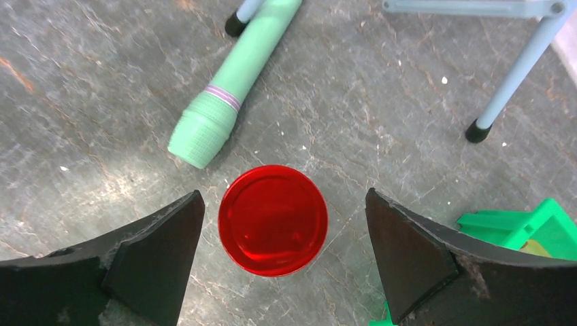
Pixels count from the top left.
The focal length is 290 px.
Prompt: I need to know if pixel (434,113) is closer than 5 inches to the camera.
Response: nope

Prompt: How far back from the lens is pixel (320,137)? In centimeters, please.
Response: I'd say 30.2 centimeters.

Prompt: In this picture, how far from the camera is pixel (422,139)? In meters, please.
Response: I'd say 0.315 meters.

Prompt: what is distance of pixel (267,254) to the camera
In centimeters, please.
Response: Estimated at 16.0 centimeters.

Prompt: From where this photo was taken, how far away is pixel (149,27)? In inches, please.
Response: 11.6 inches, roughly.

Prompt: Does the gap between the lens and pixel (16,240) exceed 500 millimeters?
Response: nope

